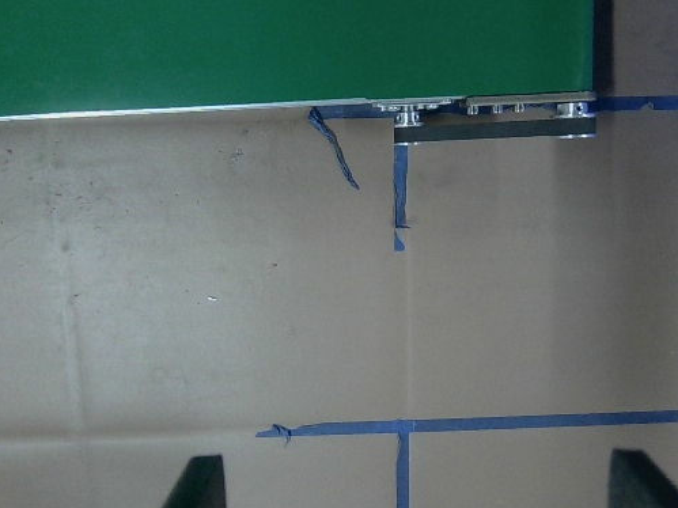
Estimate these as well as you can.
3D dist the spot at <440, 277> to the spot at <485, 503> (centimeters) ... 18.6
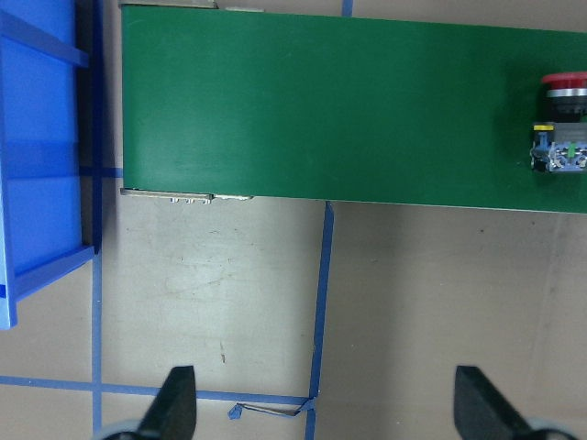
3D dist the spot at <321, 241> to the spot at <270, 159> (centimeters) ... 12.0
